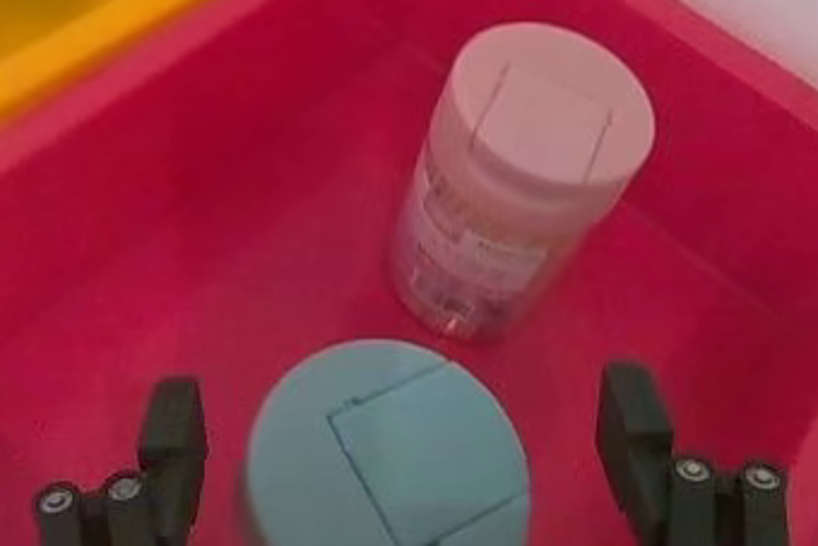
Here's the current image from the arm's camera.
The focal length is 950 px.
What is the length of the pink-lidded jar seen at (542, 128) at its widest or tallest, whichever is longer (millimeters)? 87 mm.
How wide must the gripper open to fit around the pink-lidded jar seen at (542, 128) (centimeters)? 4.4 cm.
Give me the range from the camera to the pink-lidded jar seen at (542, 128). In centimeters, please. 21.4 cm.
